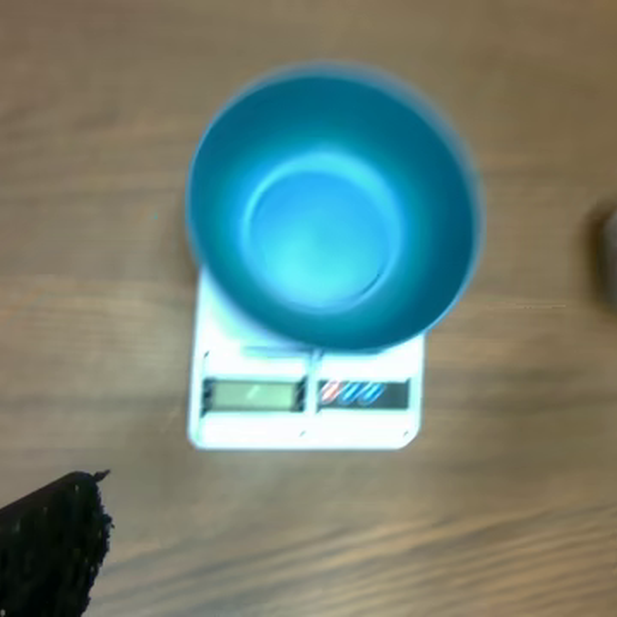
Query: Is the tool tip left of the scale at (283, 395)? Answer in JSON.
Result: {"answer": false}
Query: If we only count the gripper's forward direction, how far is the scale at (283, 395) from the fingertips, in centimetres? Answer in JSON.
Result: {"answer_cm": 23.5}
